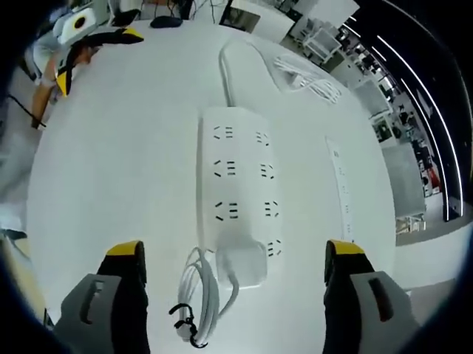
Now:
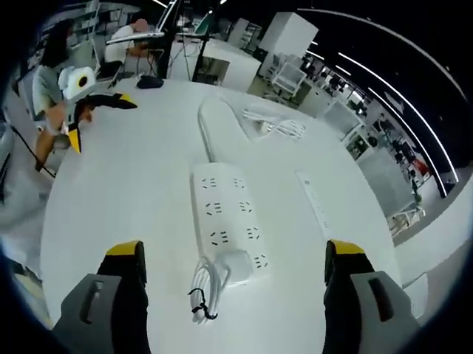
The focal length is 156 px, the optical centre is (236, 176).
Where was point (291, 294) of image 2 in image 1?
[296, 286]
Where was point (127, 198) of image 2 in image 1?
[115, 147]
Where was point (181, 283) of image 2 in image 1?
[170, 262]
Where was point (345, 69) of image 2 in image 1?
[381, 53]
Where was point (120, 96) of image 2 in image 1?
[124, 30]
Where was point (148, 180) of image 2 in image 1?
[145, 124]
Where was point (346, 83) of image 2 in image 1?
[380, 67]
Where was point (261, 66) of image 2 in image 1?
[294, 26]
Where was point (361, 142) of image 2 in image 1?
[383, 129]
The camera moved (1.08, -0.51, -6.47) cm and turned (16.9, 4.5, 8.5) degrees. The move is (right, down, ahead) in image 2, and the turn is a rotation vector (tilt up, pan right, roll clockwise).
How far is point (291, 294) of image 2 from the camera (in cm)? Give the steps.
Match in image 1: (296, 286)
Lens distortion: too large to triangulate
Estimated depth ≈ 19.6 cm
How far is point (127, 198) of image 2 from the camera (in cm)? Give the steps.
Match in image 1: (115, 147)
Lens distortion: too large to triangulate
Estimated depth ≈ 20.3 cm
